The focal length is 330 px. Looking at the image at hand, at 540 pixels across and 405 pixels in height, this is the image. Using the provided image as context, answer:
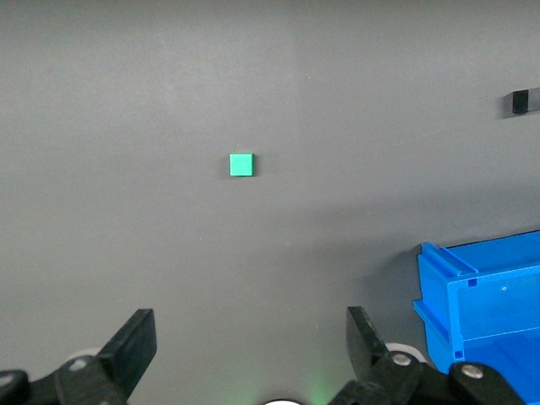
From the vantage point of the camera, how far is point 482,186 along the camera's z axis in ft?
1.893

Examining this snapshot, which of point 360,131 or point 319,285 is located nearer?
point 360,131

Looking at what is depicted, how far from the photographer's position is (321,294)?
628mm

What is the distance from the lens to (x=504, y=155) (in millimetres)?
564

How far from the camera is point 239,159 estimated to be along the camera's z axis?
53.9 cm

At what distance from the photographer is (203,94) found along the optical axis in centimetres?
54.7

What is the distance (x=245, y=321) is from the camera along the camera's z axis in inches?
25.36

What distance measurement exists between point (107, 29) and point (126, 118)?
14.1cm

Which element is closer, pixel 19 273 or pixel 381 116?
pixel 381 116

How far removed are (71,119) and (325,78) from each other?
438 millimetres

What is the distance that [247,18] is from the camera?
1.701ft

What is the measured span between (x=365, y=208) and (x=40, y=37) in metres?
0.616

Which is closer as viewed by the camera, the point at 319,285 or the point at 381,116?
the point at 381,116

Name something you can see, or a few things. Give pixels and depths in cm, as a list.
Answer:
- black cube [521, 101]: 53.6 cm

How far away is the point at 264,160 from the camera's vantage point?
1.874 feet

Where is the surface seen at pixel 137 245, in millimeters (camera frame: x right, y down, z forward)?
(-253, 73, 609)

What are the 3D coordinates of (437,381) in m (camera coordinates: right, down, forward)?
(0.052, 0.055, 0.102)

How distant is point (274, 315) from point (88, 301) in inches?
14.46
